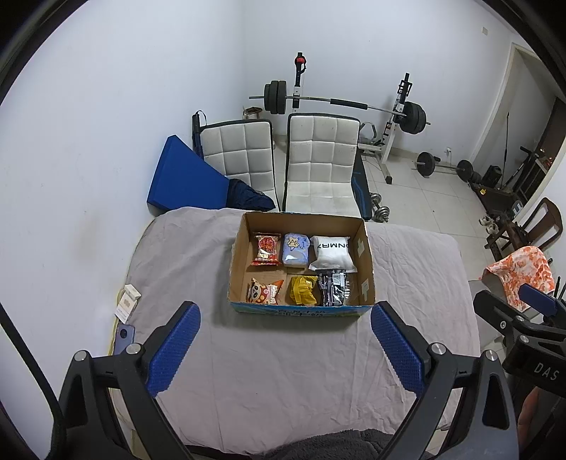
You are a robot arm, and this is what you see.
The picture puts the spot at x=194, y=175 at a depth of 83.9 centimetres.
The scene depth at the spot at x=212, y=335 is 48.9 centimetres.
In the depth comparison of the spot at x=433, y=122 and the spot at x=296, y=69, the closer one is the spot at x=296, y=69.
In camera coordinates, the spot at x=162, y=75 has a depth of 54.2 centimetres.
